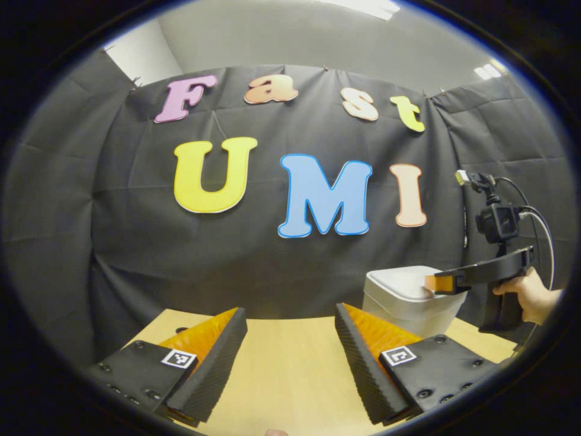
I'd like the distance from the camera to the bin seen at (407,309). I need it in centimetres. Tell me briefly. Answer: From the lens, the bin seen at (407,309) is about 28.3 cm away.
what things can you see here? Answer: there's a wooden table, a white container, colourful letters on a black cloth backdrop, gripper jaws in front, and a hand holding a black device with a camera on it.
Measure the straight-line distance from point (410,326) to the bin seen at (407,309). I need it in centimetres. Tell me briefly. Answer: Measured point to point, point (410,326) and the bin seen at (407,309) are 5.4 cm apart.
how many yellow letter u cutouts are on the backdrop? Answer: there is one yellow letter u.
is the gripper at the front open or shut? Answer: open
